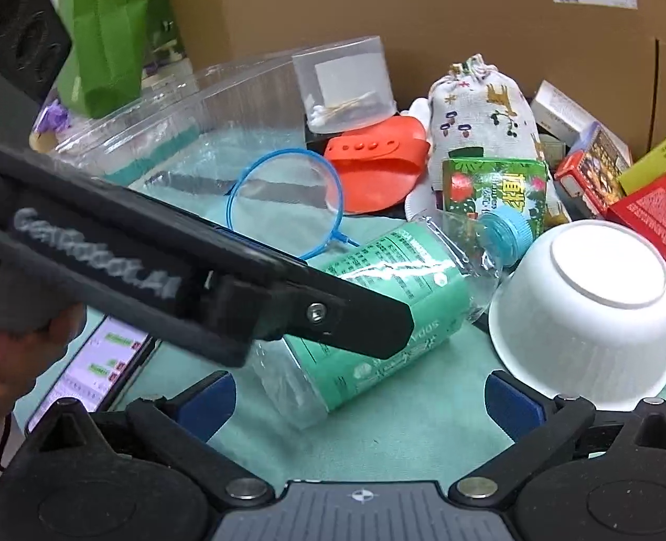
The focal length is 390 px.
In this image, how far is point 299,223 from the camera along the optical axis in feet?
1.074

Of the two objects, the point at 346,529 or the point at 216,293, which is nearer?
the point at 346,529

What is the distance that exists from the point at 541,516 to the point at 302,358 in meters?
0.117

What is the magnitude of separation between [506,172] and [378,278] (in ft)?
0.381

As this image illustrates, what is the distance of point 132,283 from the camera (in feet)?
0.219

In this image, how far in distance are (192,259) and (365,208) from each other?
253mm

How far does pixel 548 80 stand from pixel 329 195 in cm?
24.4

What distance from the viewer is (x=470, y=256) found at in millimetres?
221

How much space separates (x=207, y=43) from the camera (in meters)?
0.526

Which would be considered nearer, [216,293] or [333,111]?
[216,293]

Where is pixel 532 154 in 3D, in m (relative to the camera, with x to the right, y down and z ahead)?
(0.132, -0.079, 0.230)

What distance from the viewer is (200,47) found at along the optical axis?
21.31 inches

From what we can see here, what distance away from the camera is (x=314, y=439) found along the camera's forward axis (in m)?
0.176

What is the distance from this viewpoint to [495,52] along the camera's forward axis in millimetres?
320

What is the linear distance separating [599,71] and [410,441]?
354mm

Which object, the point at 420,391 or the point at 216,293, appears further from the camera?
the point at 420,391

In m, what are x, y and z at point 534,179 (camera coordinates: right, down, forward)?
(0.119, -0.056, 0.208)

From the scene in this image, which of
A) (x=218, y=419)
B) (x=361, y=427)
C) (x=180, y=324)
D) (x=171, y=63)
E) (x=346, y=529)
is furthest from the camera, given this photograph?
(x=171, y=63)

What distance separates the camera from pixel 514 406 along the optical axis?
10.2 cm

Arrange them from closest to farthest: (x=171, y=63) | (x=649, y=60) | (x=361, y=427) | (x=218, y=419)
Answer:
(x=218, y=419) → (x=361, y=427) → (x=649, y=60) → (x=171, y=63)

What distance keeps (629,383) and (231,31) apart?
0.605m

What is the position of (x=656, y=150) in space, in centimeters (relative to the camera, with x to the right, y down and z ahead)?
(22.5, -8.8, 19.6)

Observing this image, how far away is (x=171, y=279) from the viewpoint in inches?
2.74
